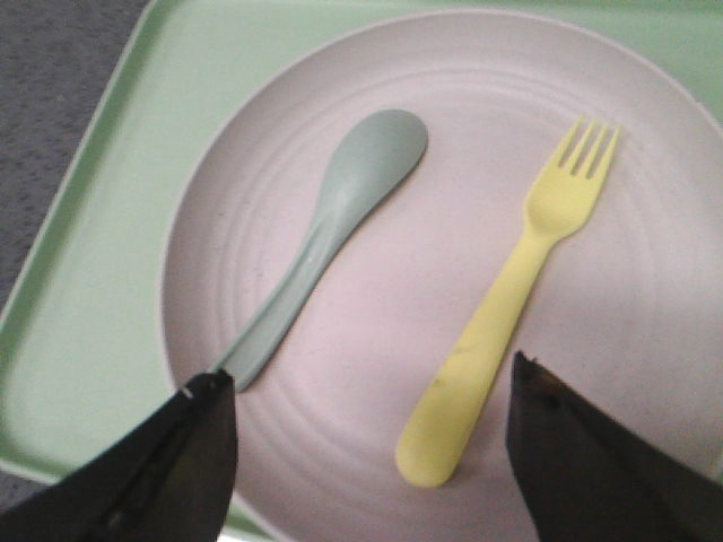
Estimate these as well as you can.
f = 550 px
[INFO] the fork side-to-side offset from the fingertips: 0.081 m right
[INFO] the plate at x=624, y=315 approach depth from the fingertips: 0.097 m
[INFO] the plate L/R of the fingertips: right
[INFO] fingers to the tray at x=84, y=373 forward along the approach axis: 0.115 m
[INFO] lateral move to align with the tray: 0.125 m left
